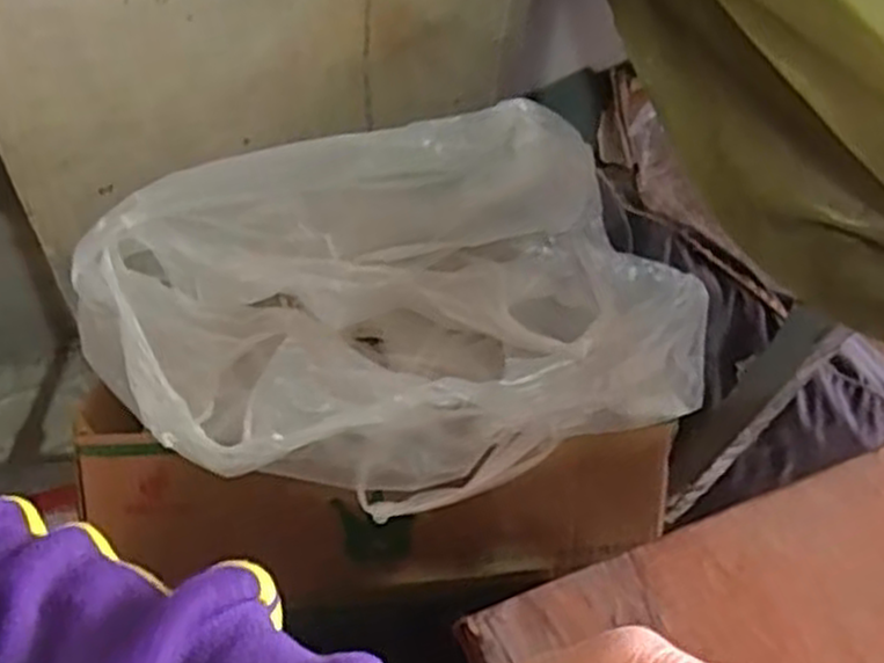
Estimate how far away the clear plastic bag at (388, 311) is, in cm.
57.9
